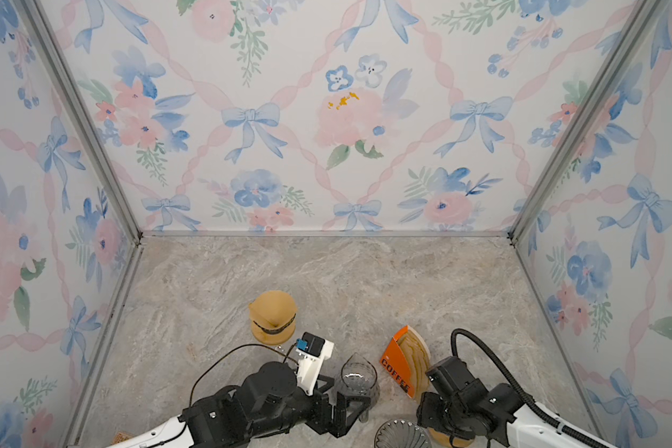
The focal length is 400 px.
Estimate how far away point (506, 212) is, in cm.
123.8
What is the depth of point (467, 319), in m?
1.054
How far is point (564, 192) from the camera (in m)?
1.089
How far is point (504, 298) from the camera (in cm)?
110.1
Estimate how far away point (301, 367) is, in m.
0.636
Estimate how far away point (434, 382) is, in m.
0.699
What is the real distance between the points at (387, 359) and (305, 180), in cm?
54.6
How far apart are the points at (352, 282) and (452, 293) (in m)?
0.281
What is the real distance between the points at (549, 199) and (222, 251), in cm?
96.2
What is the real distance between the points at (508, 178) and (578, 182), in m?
0.177
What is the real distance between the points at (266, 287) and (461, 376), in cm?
59.7
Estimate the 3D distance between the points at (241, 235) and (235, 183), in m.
0.171
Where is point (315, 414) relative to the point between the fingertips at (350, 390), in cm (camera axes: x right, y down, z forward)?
-6.5, 1.5, -8.0
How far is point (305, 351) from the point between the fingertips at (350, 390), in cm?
13.4
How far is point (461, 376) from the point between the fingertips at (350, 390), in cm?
18.9
